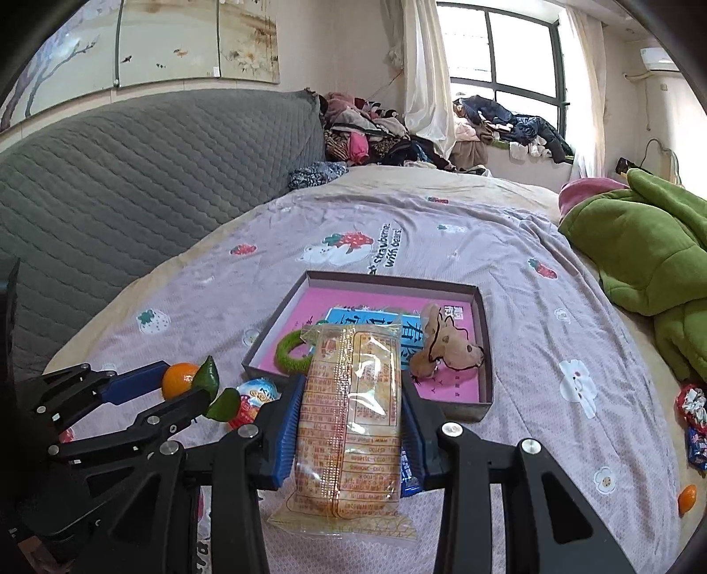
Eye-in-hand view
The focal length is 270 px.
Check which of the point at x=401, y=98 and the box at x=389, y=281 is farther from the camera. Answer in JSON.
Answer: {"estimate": "point at x=401, y=98"}
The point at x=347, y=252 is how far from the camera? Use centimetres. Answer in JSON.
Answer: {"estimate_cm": 57.9}
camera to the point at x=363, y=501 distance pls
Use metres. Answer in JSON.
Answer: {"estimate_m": 0.077}
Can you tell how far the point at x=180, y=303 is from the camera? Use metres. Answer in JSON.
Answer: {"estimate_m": 0.471}
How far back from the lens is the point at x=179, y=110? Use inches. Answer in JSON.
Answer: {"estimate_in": 23.8}
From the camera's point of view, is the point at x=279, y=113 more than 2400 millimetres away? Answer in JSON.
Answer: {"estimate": false}
